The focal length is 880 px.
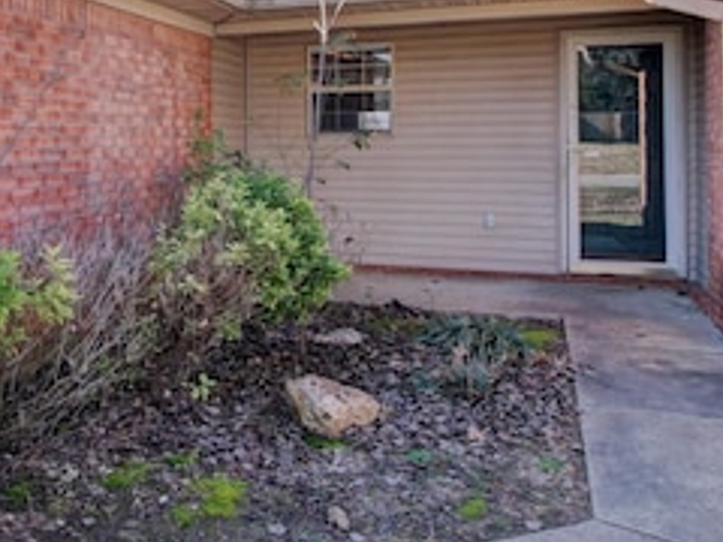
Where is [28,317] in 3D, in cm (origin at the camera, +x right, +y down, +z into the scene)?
(-162, 24, 414)

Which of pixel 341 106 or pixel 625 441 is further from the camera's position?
pixel 341 106

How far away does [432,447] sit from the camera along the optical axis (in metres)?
4.79

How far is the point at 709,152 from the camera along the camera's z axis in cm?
804

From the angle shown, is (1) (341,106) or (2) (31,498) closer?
(2) (31,498)

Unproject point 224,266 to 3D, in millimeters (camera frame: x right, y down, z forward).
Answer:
(-835, -30, 5313)

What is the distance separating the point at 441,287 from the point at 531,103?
6.76 ft

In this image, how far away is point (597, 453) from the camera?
4.80 meters

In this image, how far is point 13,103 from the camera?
17.6 feet

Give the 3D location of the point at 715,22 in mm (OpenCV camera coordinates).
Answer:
(2668, -1981, 7477)

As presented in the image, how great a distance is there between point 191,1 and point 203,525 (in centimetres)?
511

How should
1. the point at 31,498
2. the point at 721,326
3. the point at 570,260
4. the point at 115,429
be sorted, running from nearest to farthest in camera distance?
the point at 31,498 < the point at 115,429 < the point at 721,326 < the point at 570,260

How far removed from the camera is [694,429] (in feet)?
17.2

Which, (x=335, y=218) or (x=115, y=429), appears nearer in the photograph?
(x=115, y=429)

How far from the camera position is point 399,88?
31.0 ft

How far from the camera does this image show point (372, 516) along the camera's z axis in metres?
3.97

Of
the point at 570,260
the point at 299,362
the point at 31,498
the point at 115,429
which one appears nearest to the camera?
the point at 31,498

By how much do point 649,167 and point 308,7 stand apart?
140 inches

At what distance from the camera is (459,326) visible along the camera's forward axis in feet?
22.5

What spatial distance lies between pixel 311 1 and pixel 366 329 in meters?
3.06

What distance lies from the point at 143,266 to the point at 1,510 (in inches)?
71.3

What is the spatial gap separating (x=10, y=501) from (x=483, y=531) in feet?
6.33

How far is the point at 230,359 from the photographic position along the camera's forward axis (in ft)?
19.2
